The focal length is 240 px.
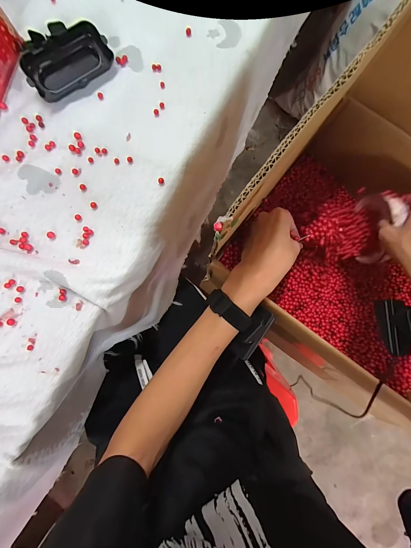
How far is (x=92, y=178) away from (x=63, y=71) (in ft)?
0.505

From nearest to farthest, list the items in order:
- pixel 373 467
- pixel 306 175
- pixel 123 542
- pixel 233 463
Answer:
pixel 123 542 < pixel 233 463 < pixel 306 175 < pixel 373 467

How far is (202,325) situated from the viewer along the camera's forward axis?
0.960 feet

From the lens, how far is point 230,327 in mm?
286

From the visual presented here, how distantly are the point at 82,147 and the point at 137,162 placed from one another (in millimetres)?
75

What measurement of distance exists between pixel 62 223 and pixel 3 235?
7.3 cm

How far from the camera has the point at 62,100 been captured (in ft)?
1.052

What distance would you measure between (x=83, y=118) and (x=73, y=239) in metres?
0.166

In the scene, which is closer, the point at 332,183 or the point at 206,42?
the point at 206,42

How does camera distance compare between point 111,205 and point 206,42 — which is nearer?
point 111,205

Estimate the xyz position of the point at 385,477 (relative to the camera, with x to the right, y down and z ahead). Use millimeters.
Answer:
(728, 824, 972)

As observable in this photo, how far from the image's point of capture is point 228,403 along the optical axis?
38.3cm

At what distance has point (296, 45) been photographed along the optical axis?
0.751 meters

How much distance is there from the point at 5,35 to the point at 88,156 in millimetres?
188

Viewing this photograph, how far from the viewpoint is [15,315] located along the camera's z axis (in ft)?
0.951

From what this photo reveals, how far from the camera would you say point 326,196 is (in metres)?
0.488

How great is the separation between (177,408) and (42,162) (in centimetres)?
35.0

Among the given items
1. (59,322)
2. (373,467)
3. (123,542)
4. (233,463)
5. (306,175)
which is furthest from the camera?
(373,467)

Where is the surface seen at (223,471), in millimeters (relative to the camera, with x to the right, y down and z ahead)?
(26, 277, 336)

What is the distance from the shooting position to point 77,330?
0.287m

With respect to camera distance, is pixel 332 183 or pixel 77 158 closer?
pixel 77 158

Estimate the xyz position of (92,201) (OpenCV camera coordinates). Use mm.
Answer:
(-144, -93, 307)

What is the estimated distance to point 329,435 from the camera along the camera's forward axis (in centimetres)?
100.7
